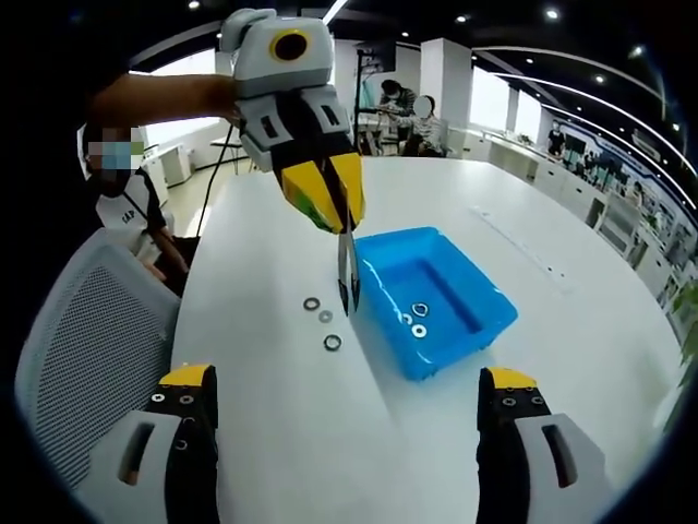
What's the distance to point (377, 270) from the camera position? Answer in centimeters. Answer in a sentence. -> The camera's distance to point (377, 270) comes out to 30.0 cm.
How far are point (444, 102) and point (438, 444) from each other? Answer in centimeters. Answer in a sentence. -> The straight-line distance between point (444, 102) and point (438, 444) is 452.7 cm.
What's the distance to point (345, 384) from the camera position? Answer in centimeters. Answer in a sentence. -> Point (345, 384) lies at roughly 18.8 cm from the camera.
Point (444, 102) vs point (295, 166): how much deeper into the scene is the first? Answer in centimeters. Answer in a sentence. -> The additional distance from the camera to point (444, 102), beyond point (295, 166), is 294.2 cm.
